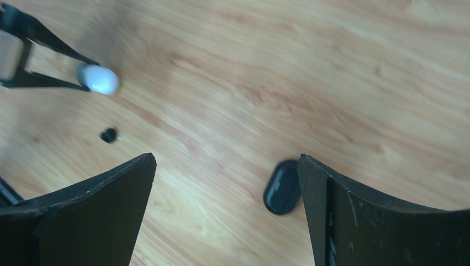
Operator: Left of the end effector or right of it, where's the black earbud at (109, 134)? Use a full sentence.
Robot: To center on the black earbud at (109, 134), the arm must translate left.
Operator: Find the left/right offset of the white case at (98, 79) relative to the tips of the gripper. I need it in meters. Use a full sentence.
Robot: The left/right gap between the gripper fingers and the white case at (98, 79) measures 0.192 meters left.
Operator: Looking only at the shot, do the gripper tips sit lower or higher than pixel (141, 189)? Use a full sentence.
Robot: In the shot, the gripper tips appear higher than pixel (141, 189).
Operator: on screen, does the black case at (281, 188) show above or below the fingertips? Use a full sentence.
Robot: In the picture, the black case at (281, 188) is below the fingertips.
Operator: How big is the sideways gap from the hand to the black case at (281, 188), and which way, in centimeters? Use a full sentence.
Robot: Relative to the jaws, the side-to-side position of the black case at (281, 188) is 6.0 centimeters right.
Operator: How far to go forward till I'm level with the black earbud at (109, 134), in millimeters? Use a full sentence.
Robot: The forward offset of the black earbud at (109, 134) from the gripper's fingertips along the tool axis is 149 millimeters.
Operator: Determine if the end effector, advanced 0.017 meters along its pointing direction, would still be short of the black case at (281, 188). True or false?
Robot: True.
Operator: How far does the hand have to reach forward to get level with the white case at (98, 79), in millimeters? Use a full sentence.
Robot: The forward distance from the fingertips along the approach axis to the white case at (98, 79) is 200 millimeters.
